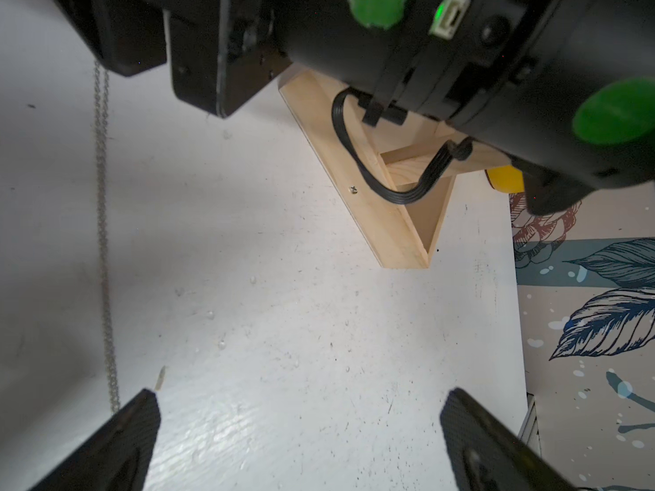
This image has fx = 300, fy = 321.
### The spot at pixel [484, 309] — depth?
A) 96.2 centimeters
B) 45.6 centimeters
B)

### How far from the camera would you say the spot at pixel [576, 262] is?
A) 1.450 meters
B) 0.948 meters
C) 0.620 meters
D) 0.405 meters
C)

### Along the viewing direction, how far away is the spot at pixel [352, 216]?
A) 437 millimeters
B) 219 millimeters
B)

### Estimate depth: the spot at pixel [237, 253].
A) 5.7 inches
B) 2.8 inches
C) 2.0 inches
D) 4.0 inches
A)

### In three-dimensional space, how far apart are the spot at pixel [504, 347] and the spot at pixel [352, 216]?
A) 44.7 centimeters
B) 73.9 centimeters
A)

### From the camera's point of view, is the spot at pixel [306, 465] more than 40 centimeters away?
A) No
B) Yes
A)

